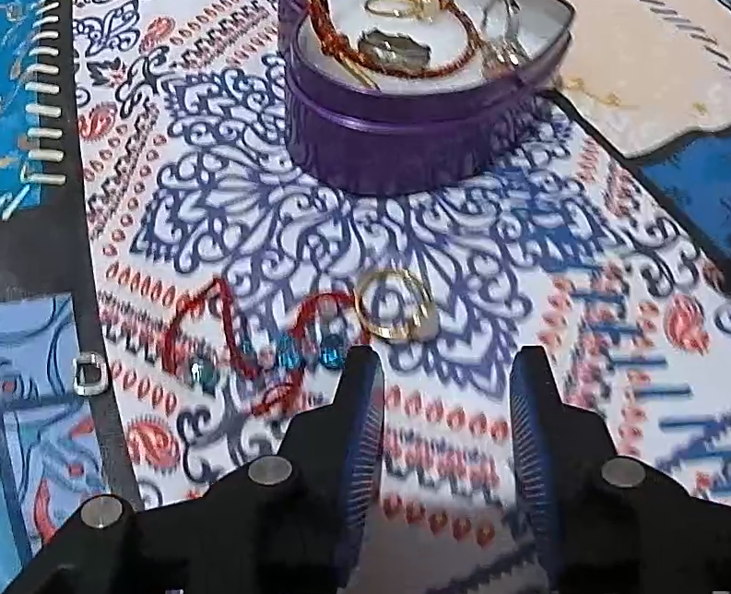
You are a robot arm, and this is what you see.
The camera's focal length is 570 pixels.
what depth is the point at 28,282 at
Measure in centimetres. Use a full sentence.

From where the picture was taken, the point at 28,282 is about 13.9 cm away.

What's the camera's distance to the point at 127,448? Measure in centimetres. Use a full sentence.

Measured from the camera, the point at 127,448 is 12.6 cm away.

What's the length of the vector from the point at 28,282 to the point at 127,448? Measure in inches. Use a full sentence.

A straight line from the point at 28,282 to the point at 127,448 would be 2.2 in long.

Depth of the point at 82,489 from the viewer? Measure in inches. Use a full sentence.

The distance from the camera to the point at 82,489 is 4.7 in.

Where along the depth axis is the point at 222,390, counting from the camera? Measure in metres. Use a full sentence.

The distance between the lens and the point at 222,390 is 0.125 m.

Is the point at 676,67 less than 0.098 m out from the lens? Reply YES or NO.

NO

